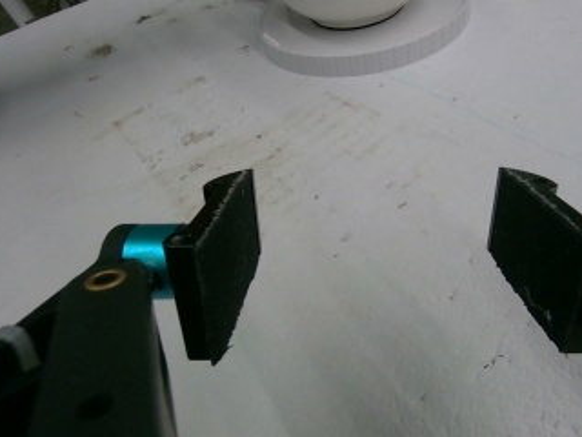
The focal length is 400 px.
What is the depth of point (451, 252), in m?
0.168
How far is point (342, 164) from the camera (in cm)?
21.5
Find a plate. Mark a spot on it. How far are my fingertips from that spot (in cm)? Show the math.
Where the fingertips would meet: at (374, 241), depth ≈ 11.2 cm
Plate: at (368, 42), depth ≈ 27.2 cm
Ahead = object depth − fingertip depth = 27.2 − 11.2 = 16.0 cm
Right of the fingertips ≈ 0.9 cm
Down from the fingertips ≈ -12.7 cm
Straight-line distance = √(ahead² + right² + down²) = √(16.0² + 0.9² + (-12.7)²) = 20.4 cm
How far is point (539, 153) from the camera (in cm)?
19.7
